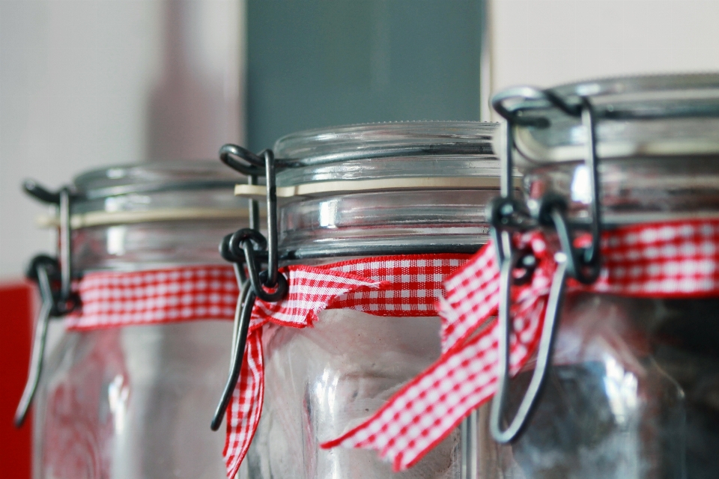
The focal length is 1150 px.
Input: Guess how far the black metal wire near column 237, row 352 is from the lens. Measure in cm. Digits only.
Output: 34.0
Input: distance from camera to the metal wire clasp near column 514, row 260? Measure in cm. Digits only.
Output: 28.1
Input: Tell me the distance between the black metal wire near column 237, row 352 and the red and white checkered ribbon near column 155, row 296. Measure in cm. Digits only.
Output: 6.9
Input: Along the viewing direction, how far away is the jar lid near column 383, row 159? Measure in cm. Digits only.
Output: 33.7
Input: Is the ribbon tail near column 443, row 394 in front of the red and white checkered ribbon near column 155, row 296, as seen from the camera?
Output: Yes
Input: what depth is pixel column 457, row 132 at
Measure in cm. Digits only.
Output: 33.3
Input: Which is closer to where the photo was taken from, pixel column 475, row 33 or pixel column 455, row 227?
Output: pixel column 455, row 227
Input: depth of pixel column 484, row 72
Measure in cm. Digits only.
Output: 52.6
